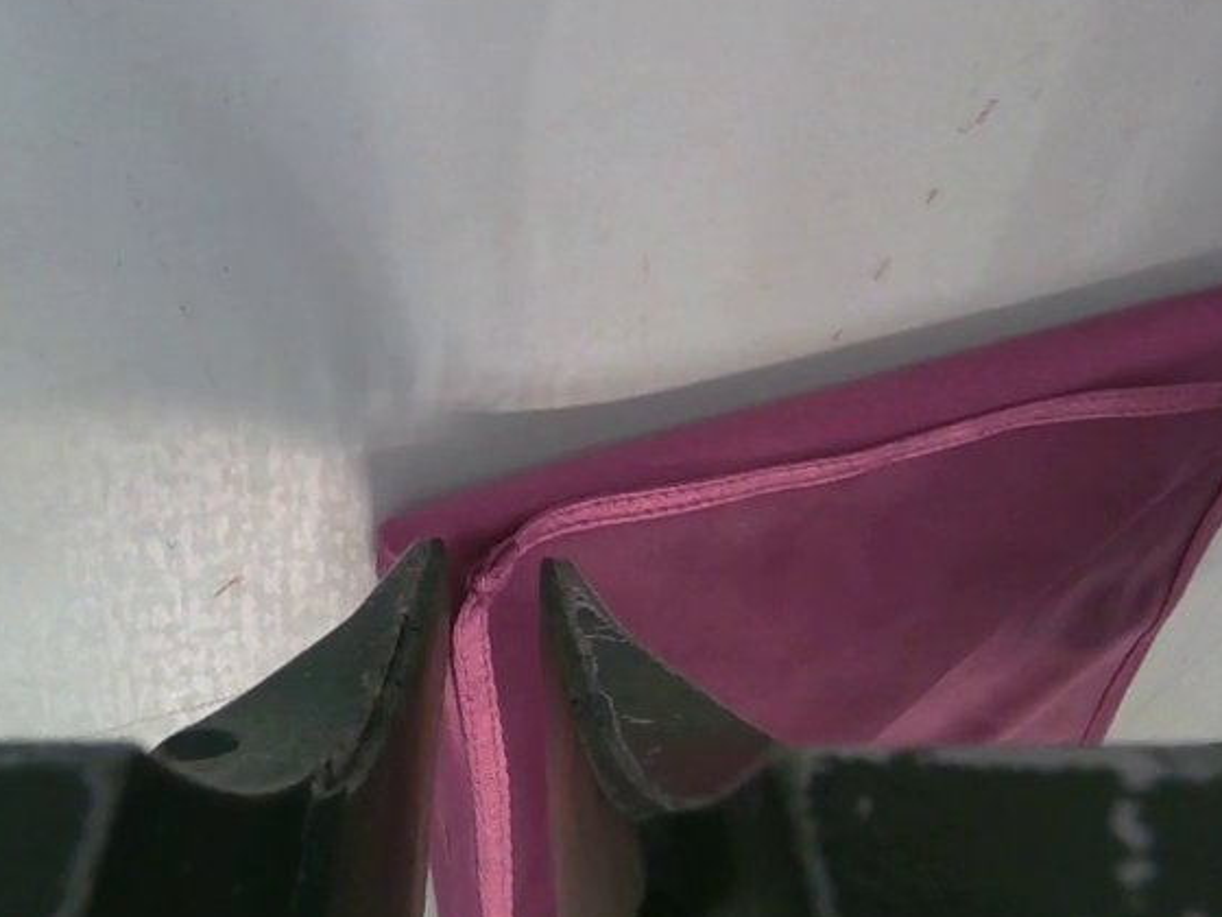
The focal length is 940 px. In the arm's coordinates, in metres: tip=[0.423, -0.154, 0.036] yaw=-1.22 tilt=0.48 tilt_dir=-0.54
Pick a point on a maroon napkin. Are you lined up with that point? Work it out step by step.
Maroon napkin: at (900, 546)
Spot straight below the gripper: (449, 511)
Gap right in the image ≈ 0.112 m
Gap up in the image ≈ -0.043 m
Image right, in the arm's axes = (cos(yaw), sin(yaw)) = (cos(-1.22), sin(-1.22)) = (0.344, -0.939)
Image up, in the arm's axes = (-sin(yaw), cos(yaw)) = (0.939, 0.344)
Move = gap right × image right + gap up × image up = 0.112 × (0.344, -0.939) + (-0.043) × (0.939, 0.344) = (-0.002, -0.120) m
Target = tip + move = (0.423, -0.154) + (-0.002, -0.120) = (0.421, -0.274) m
Distance to move = √((-0.002)² + (-0.120)²) = 0.120 m
Lined up (within 0.02 m)? 0.120 ≥ 0.02, so no
